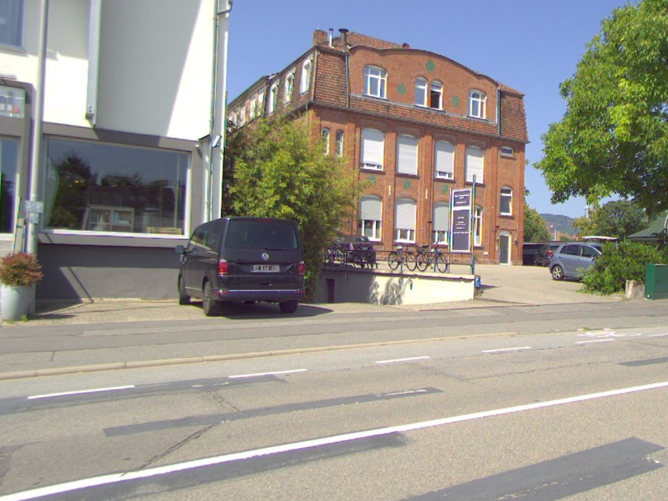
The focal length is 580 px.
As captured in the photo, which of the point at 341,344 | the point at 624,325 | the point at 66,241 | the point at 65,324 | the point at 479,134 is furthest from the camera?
the point at 479,134

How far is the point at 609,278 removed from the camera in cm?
1739

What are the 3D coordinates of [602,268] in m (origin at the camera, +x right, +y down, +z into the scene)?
(8.66, 0.56, 17.67)

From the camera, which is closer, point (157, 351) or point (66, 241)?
point (157, 351)

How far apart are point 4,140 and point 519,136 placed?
112 ft

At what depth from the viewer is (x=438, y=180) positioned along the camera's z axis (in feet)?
125

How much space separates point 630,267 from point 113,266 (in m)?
14.8

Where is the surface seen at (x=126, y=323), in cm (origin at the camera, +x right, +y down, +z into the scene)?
(-369, 126, 1100)

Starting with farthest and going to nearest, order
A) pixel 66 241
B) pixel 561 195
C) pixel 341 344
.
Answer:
pixel 561 195 > pixel 66 241 > pixel 341 344

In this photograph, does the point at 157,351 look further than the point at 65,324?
No

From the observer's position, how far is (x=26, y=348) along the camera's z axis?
8.96m

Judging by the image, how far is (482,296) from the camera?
1765 centimetres

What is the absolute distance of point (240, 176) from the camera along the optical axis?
55.5 feet

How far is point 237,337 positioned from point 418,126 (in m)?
29.7

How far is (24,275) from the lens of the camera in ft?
36.1

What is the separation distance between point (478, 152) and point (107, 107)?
29302mm

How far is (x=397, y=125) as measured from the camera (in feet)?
121

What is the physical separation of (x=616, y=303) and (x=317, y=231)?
30.4 feet

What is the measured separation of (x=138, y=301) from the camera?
51.2 feet

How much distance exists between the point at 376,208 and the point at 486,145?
32.8 ft

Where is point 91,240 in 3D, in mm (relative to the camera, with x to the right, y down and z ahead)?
(-5943, -246, 15222)

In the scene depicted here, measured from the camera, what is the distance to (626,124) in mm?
19958
